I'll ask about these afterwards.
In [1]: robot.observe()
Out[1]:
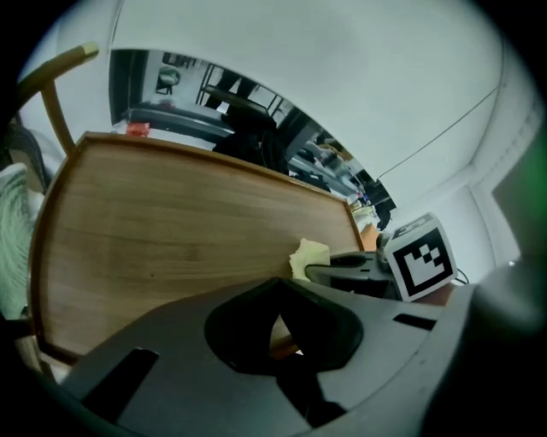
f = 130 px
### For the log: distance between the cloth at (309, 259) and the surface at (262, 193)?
~13.7 centimetres.

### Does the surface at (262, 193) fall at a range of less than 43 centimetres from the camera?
Yep.

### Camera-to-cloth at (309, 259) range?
~20.2 centimetres.

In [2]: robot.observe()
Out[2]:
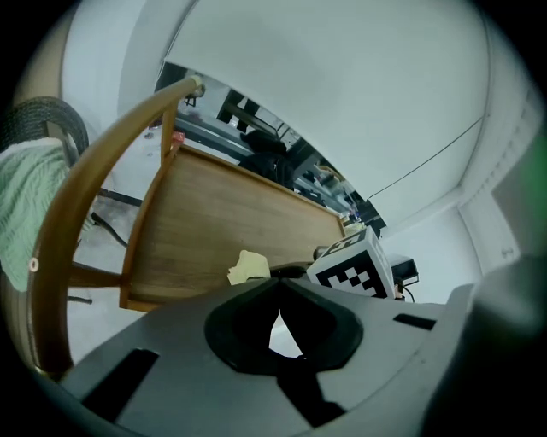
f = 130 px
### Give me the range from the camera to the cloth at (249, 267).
~20.1 centimetres.

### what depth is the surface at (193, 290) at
~15.4 centimetres.

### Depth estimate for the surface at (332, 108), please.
~46.9 centimetres.

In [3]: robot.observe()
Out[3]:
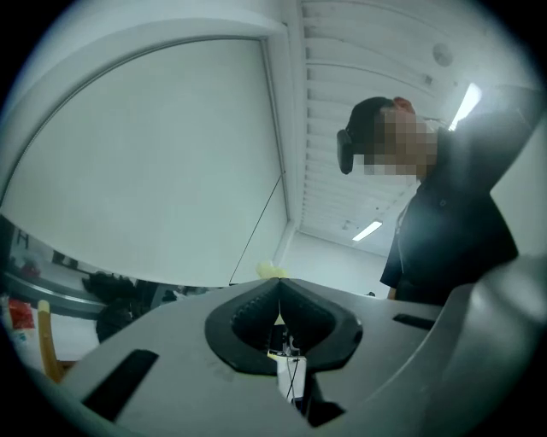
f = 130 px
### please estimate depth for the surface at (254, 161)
~120.9 centimetres.

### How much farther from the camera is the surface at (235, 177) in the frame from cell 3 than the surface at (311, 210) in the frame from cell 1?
73.2 centimetres.

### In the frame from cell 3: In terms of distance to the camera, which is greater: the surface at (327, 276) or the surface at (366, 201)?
The surface at (327, 276).

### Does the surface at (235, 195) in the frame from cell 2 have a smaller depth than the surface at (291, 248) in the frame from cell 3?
Yep.

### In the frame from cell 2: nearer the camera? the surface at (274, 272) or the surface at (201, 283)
The surface at (201, 283).

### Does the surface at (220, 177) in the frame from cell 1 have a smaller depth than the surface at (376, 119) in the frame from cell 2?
Yep.

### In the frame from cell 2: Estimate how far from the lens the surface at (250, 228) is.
~26.5 centimetres.

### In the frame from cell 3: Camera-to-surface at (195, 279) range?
~82.5 centimetres.

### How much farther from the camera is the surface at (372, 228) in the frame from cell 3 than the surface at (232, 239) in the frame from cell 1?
212.2 centimetres.

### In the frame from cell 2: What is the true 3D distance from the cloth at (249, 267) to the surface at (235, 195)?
~15.4 centimetres.

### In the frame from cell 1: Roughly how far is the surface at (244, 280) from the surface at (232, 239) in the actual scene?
~5.5 centimetres.

